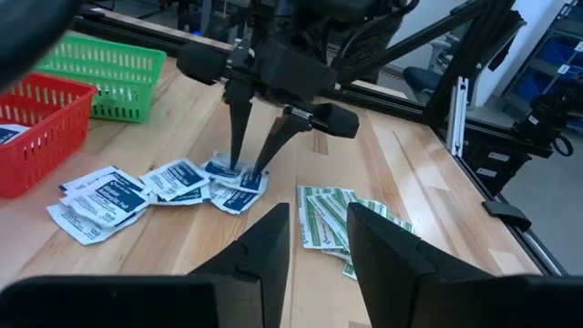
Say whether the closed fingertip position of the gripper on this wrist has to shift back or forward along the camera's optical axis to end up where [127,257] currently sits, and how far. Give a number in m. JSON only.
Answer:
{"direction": "forward", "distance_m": 0.097}

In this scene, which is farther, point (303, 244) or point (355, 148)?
point (355, 148)

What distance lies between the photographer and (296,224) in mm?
277

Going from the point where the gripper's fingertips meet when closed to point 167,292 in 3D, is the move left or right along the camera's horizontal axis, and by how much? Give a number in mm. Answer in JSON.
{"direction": "left", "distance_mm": 25}

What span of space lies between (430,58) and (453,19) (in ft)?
9.00

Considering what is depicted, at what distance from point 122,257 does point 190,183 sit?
0.302 feet

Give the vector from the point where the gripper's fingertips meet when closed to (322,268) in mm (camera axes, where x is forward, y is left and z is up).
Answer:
(134, -13, -65)

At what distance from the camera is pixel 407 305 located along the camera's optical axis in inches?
2.49

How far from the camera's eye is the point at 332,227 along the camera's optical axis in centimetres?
27.4

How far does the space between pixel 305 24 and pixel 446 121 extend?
0.43 metres

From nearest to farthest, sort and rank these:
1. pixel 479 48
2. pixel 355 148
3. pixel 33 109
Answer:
1. pixel 33 109
2. pixel 355 148
3. pixel 479 48

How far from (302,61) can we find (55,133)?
0.683 feet

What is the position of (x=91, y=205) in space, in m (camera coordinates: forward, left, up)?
(0.232, 0.160, -0.031)

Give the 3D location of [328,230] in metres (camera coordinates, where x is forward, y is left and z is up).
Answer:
(0.272, -0.032, -0.058)

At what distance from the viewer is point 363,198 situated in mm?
339

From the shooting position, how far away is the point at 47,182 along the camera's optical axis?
24.1 cm

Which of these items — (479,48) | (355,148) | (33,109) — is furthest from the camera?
(479,48)

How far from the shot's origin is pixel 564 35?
319.1cm

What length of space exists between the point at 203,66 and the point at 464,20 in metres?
0.45

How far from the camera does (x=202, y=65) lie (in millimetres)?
274

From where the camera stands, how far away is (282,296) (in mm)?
87

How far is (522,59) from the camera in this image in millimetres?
3359

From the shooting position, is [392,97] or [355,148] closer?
[355,148]

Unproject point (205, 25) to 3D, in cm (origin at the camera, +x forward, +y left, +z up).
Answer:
(166.5, 50.0, 80.0)

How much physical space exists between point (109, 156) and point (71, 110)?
5.7cm

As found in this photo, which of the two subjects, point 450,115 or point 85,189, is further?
point 450,115

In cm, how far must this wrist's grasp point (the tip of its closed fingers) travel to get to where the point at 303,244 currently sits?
15.6
